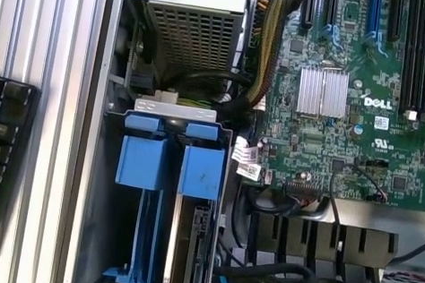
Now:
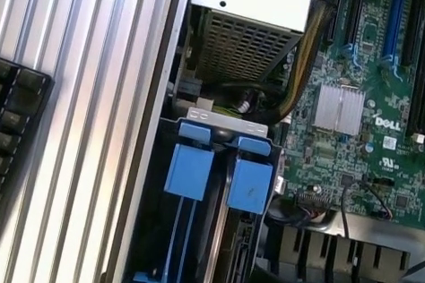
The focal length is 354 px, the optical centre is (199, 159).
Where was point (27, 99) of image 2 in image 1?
[16, 111]
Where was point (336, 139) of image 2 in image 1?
[323, 123]
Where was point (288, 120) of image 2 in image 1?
[261, 107]
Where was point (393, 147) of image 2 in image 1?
[385, 127]
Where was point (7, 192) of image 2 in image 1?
[4, 199]
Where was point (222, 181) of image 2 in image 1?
[179, 170]
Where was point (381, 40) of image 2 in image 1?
[364, 18]
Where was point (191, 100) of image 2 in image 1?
[147, 94]
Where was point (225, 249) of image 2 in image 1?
[184, 238]
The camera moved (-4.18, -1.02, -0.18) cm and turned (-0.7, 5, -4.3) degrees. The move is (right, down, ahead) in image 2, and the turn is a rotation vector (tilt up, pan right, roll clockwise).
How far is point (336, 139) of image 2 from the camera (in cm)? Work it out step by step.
In image 1: (323, 123)
Lens distortion: small
Corrected for the turn = (323, 123) rotated by (0.7, -5, 4.3) degrees = (292, 128)
Shift in x = 292 - 336 = -44 px
Pixels from centre = 292 - 199 = 93 px
Depth = (focal length × move right - pixels from centre × move ahead) / shift = (354 × (-4.18) - 93 × (-0.18)) / (-44) = (-1479.72 - (-16.74)) / (-44) = -1462.98 / (-44) = 33.2 cm
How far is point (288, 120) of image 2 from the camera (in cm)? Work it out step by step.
In image 1: (261, 107)
Lens distortion: small
Corrected for the turn = (261, 107) rotated by (0.7, -5, 4.3) degrees = (234, 107)
Shift in x = 234 - 288 = -54 px
Pixels from centre = 234 - 199 = 35 px
Depth = (focal length × move right - pixels from centre × move ahead) / shift = (354 × (-4.18) - 35 × (-0.18)) / (-54) = (-1479.72 - (-6.3)) / (-54) = -1473.42 / (-54) = 27.3 cm
